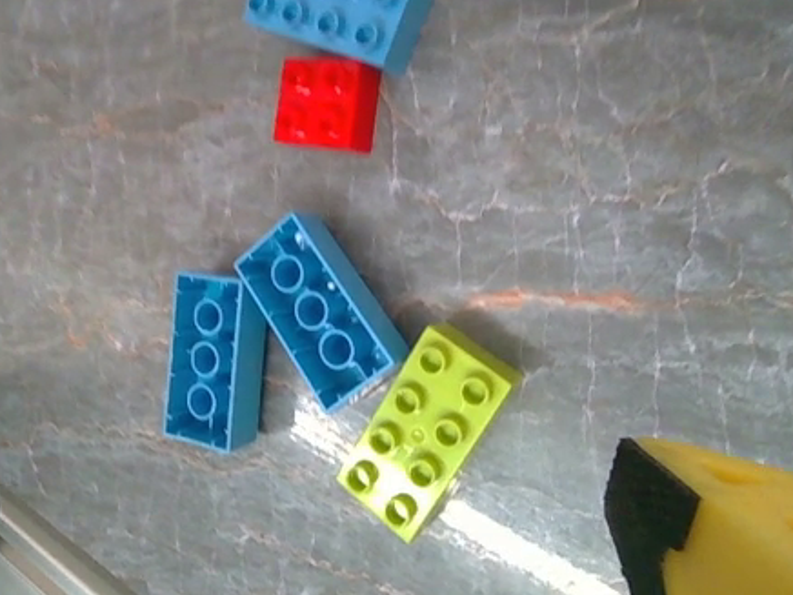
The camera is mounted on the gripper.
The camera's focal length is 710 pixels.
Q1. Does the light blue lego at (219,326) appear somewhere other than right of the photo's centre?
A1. Yes.

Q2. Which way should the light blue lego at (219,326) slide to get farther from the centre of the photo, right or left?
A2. Left.

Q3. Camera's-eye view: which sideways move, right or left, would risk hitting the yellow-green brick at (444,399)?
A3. Right.

